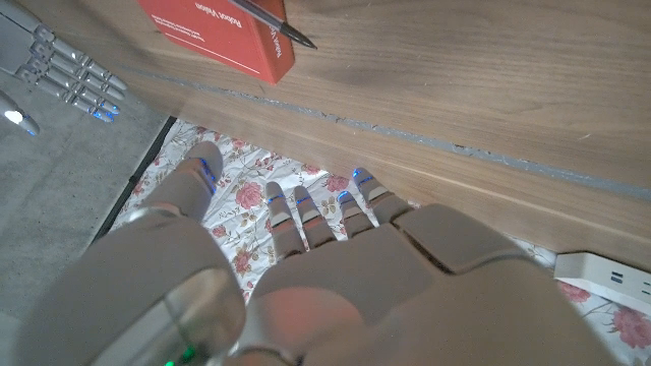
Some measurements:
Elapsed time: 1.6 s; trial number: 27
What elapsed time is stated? 1.6 s
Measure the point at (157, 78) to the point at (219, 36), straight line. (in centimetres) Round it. 47 centimeters.
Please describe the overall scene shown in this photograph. A robotic hand extends over a floral-patterned cloth beside a wooden surface. A writing instrument rests on a red book or box on the wood, and a second robotic hand is visible over a grey area. Part of a white device with slots also appears at the edge of the view.
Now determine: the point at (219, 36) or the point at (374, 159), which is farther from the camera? The point at (374, 159).
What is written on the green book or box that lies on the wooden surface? The item is red, not green; it reads "Robot Vision".
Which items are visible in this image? Robotic hands, a red book or box, a pen-like instrument, floral cloth, a wooden surface and a white slotted device.
